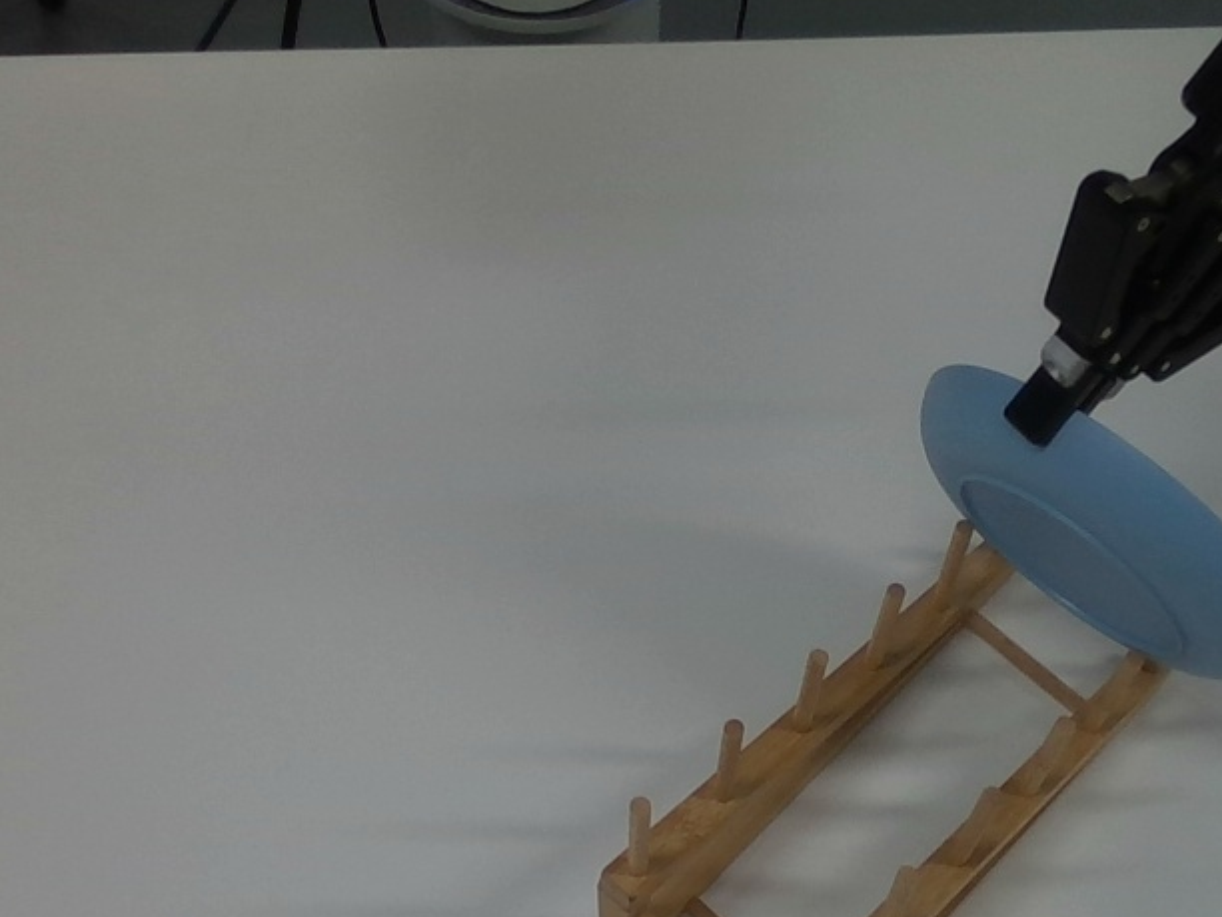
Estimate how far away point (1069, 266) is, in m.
0.651
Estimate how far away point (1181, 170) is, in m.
0.631
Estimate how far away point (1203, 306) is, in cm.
67.3
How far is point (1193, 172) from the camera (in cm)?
62.5
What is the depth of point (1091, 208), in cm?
62.9
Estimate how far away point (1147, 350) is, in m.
0.683
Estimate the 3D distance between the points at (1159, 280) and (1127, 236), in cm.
4.2
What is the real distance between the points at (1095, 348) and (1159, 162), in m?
0.071
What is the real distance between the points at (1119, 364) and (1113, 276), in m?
0.056
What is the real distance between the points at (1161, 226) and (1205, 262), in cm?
2.4
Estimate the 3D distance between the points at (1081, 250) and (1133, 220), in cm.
2.8
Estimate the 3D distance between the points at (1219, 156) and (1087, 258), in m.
0.056
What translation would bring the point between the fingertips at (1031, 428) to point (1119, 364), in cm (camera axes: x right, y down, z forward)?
3.1, -2.2, -1.5
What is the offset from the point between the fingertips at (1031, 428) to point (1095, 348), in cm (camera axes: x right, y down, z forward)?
1.8, -2.5, -3.1
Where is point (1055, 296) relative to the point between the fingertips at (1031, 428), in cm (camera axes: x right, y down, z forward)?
0.2, -4.3, -3.8
